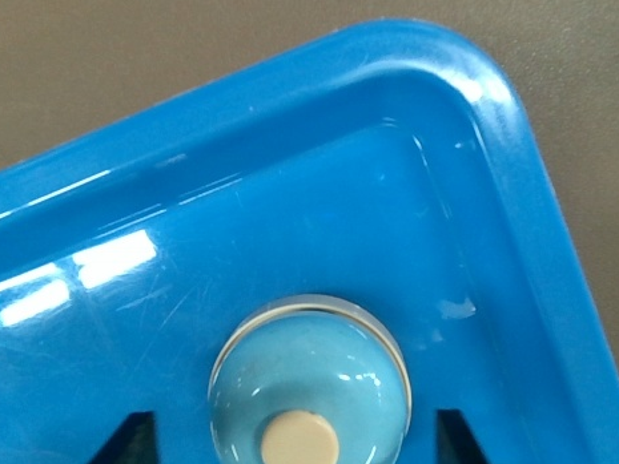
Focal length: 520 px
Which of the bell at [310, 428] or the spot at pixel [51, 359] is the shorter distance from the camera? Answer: bell at [310, 428]
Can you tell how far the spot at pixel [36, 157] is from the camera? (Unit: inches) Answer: 5.7
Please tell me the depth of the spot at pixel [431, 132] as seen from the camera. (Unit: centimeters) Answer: 15.6
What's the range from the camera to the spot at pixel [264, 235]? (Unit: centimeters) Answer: 17.2
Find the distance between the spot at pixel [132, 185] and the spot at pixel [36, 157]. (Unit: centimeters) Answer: 2.6
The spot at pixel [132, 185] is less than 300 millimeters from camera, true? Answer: Yes
